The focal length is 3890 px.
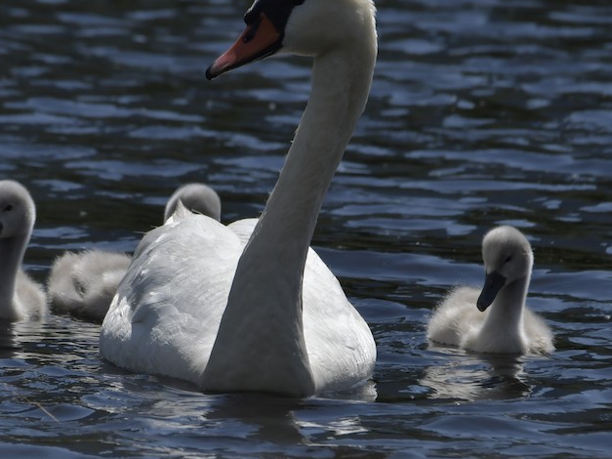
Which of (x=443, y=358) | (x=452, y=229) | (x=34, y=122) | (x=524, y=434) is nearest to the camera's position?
(x=524, y=434)

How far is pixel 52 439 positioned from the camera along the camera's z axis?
1663cm

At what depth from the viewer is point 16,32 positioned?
3639 centimetres

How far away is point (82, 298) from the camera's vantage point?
2249 centimetres

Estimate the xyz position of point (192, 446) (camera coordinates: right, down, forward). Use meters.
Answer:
(-0.48, 0.92, 16.52)

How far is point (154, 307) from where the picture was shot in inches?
766

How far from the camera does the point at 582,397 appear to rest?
1865 cm

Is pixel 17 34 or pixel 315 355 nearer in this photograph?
pixel 315 355

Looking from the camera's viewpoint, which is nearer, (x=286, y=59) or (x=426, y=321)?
(x=426, y=321)

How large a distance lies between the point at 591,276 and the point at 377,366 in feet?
12.0

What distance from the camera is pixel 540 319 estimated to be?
21.4 m

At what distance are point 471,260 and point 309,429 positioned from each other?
7.17 m

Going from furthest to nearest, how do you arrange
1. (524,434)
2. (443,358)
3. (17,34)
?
(17,34), (443,358), (524,434)

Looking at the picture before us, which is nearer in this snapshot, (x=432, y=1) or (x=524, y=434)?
(x=524, y=434)

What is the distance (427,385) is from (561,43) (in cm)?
1743

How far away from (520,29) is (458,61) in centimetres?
253

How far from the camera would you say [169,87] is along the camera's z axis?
3324cm

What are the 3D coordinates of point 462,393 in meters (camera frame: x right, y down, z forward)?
(0.76, 0.80, 19.07)

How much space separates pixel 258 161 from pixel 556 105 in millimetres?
4305

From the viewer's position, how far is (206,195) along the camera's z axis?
2348cm

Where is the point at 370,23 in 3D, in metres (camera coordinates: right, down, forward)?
(0.30, -0.95, 18.08)

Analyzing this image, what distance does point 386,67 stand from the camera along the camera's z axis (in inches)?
1387

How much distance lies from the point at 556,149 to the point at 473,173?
153cm
